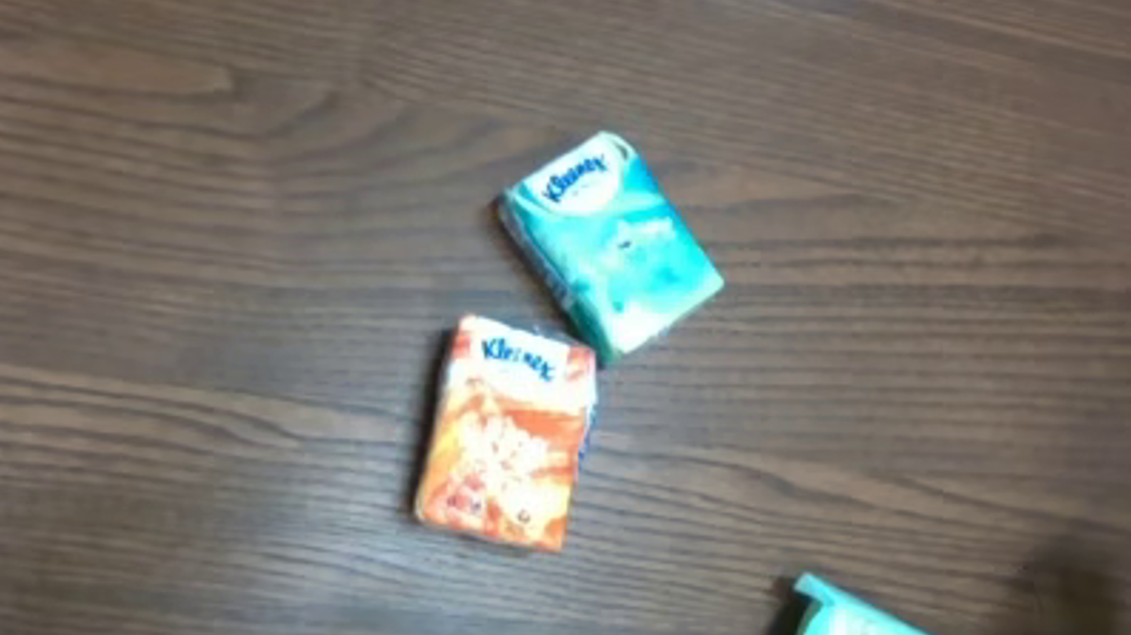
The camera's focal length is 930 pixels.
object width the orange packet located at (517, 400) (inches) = 2.0
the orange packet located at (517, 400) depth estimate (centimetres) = 31.9
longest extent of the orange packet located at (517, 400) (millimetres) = 72
